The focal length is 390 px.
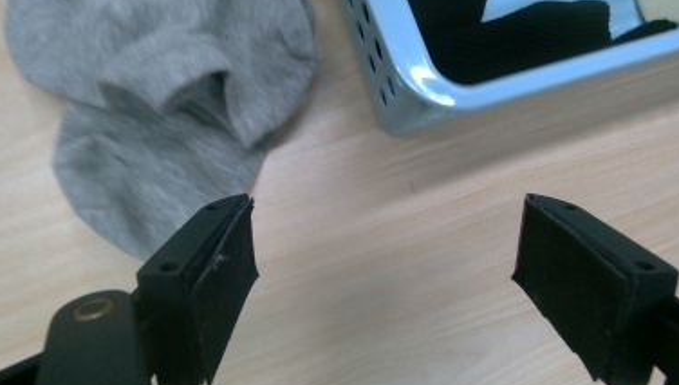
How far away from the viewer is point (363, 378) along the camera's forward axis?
0.182 metres

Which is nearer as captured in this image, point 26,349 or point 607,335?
point 607,335

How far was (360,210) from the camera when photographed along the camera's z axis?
0.610 ft

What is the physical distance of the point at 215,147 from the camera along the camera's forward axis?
0.566 ft

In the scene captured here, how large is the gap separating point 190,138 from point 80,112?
0.045 metres

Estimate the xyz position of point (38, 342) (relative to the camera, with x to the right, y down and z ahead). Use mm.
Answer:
(-126, 63, 165)

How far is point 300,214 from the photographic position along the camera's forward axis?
0.182 meters

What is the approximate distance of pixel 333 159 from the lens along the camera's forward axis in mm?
186

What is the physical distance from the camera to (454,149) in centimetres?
19.3

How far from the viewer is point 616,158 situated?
205 mm

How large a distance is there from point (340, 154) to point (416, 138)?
0.126 feet

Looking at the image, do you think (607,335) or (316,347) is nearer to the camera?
(607,335)

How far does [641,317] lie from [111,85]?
0.597 feet

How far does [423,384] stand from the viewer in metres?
0.186

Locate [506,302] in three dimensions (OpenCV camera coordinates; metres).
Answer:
(0.083, 0.055, 0.193)

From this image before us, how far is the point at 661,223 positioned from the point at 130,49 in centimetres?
27.5

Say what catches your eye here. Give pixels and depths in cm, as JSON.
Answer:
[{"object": "grey sock", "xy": [165, 94], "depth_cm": 14.9}]

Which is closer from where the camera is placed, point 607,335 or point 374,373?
point 607,335
